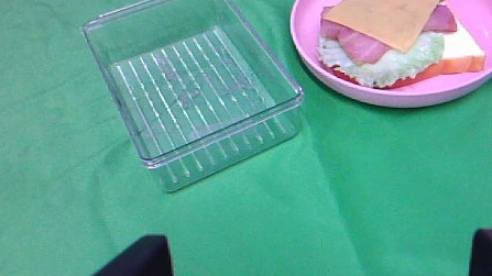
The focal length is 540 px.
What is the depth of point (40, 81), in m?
0.52
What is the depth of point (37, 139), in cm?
47.1
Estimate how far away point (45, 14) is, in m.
0.59
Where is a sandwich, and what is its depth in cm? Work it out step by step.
Position in the image: (387, 36)
Endpoints: (318, 50), (459, 22)
Span in the image = sqrt((459 - 318)**2 + (50 - 22)**2) = 144 px
Actual span ~ 13.6 cm
Depth = focal length * actual span / span in the image = 540 * 13.6 / 144 = 51.0 cm
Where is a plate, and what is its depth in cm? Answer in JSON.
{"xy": [480, 6], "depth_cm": 54.1}
